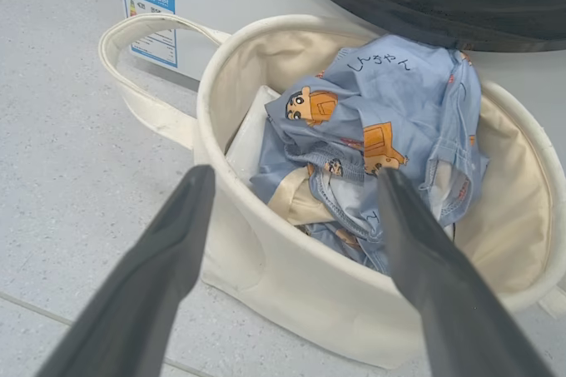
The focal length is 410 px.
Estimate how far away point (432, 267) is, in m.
0.07
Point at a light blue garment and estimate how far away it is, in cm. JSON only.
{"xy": [368, 116], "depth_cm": 30.9}
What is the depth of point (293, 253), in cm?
28.8
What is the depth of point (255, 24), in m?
0.38
